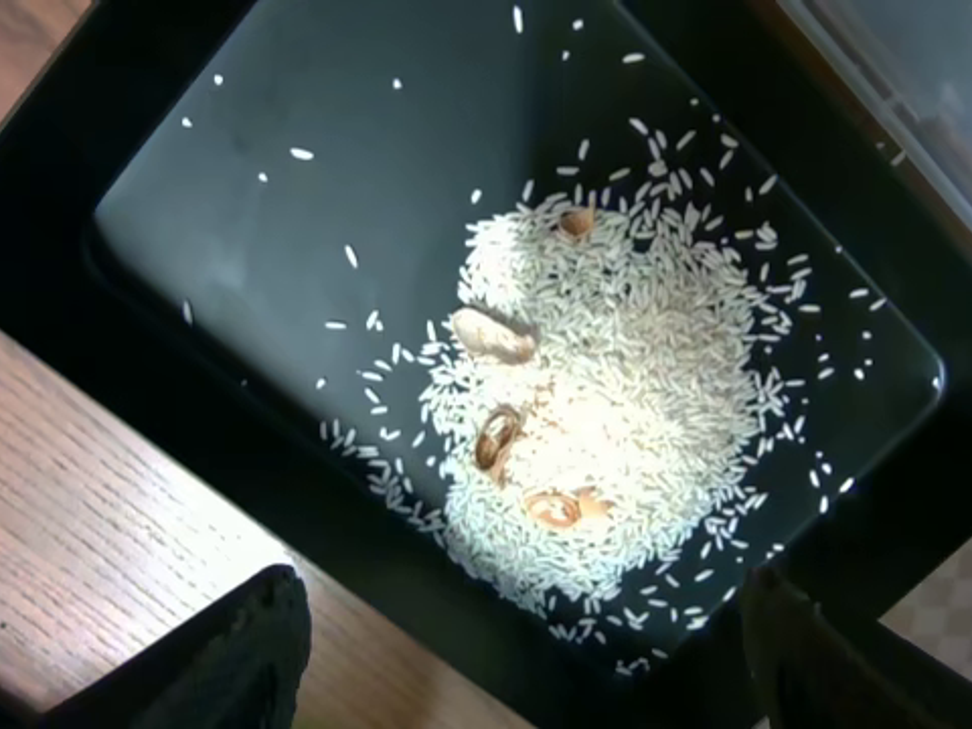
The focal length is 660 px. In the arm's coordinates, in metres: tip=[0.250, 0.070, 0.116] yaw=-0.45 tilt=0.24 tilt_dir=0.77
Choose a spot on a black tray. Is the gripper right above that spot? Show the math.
Black tray: pixel (41, 274)
Going straight down, the gripper lands at: (487, 384)
Gap right in the picture ≈ -0.130 m
Gap up in the picture ≈ 0.035 m
Picture right, in the arm's axes = (cos(yaw), sin(yaw)) = (cos(-0.45), sin(-0.45)) = (0.900, -0.435)
Picture up, in the arm's axes = (-sin(yaw), cos(yaw)) = (0.435, 0.900)
Move = gap right · picture right + gap up · picture up = -0.130 · (0.900, -0.435) + 0.035 · (0.435, 0.900) = (-0.102, 0.088) m
New position = tip + move = (0.250, 0.070) + (-0.102, 0.088) = (0.148, 0.158) m
Distance to move = √((-0.102)² + 0.088²) = 0.135 m
Lined up (within 0.02 m)? 0.135 ≥ 0.02, so no
